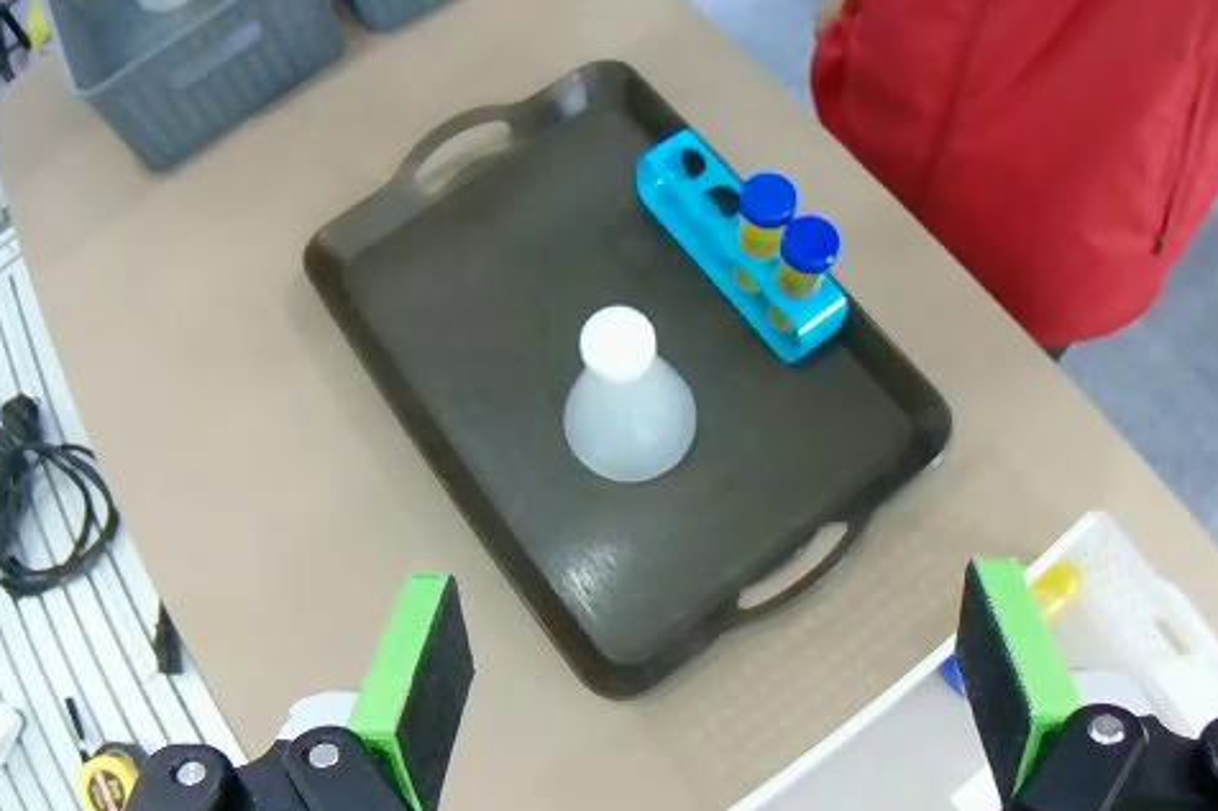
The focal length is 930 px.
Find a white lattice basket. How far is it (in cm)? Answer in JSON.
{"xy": [904, 794], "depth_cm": 50.9}
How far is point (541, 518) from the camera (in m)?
0.572
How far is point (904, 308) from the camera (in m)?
0.642
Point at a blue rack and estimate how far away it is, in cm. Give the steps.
Pixel: (725, 228)
Opposite edges: (655, 147), (826, 341)
Span in the image = √((826 - 655)² + (341 - 147)²) = 259 px
Physical span ≈ 17.4 cm
Distance from the camera = focal length · physical span / span in the image = 930 · 17.4 / 259 = 62.5 cm
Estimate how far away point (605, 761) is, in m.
0.515
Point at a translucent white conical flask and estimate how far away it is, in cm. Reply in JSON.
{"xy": [625, 405], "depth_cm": 51.2}
